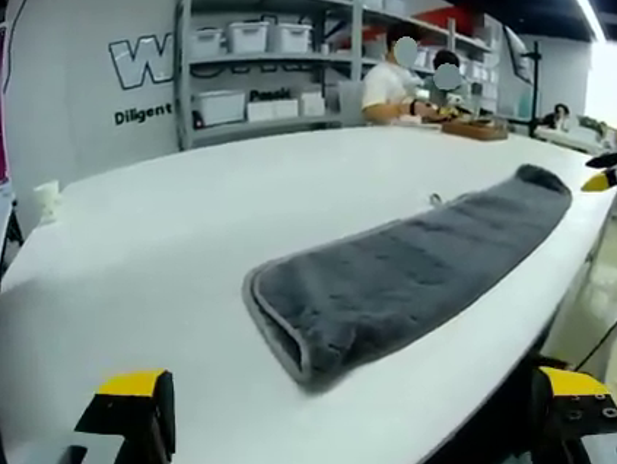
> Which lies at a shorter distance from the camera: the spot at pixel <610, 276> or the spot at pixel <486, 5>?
the spot at pixel <610, 276>
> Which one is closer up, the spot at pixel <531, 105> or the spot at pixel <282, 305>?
the spot at pixel <282, 305>
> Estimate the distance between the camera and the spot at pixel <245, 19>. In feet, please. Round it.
8 feet
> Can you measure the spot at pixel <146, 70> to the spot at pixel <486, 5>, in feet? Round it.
17 feet
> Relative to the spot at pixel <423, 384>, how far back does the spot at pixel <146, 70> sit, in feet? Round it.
6 feet
